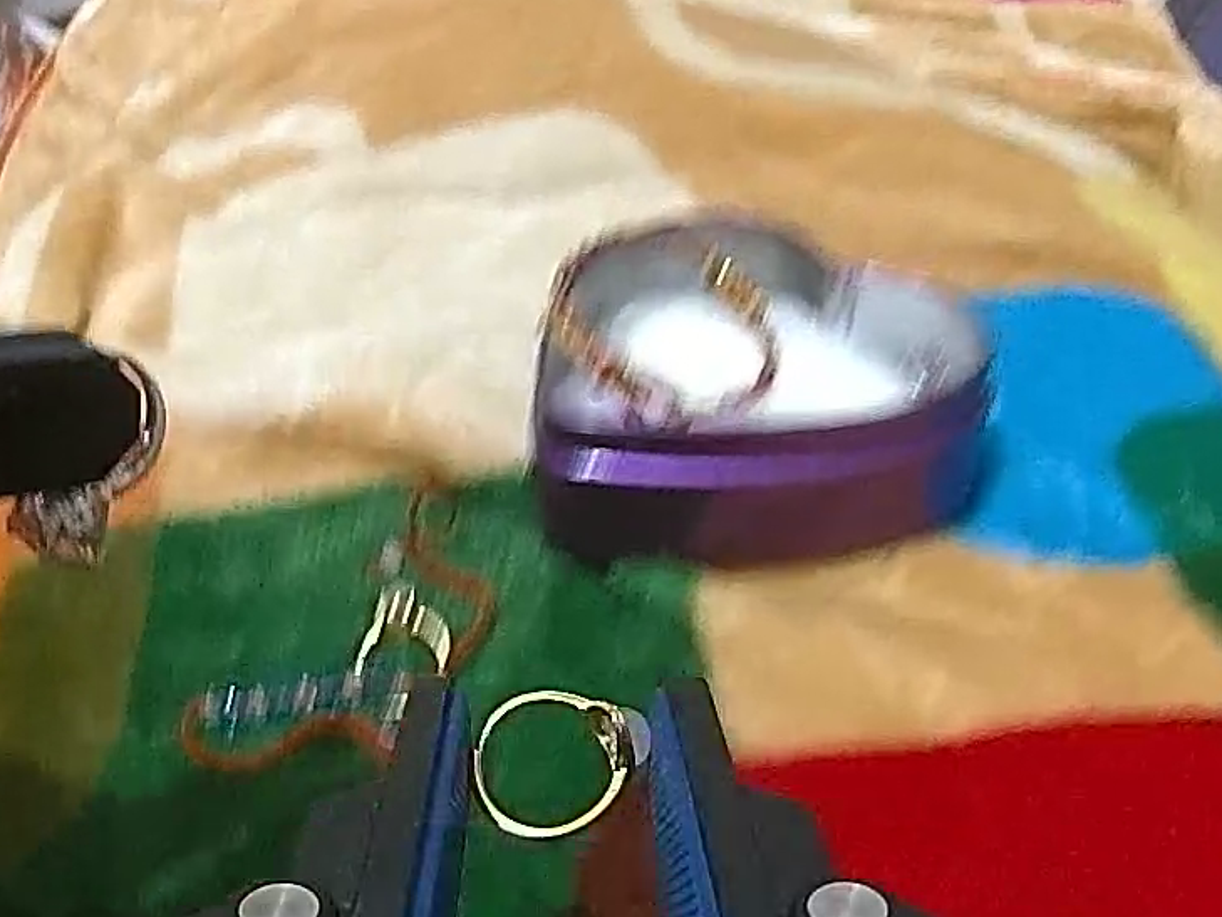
I'm wondering whether the purple heart-shaped tin is less wide than 3.8 centimetres. Write 1 for yes and 0 for no.
=> 0
Which one is more distant from the lens: the purple heart-shaped tin or the multicoloured fleece bed blanket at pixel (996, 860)?
=> purple heart-shaped tin
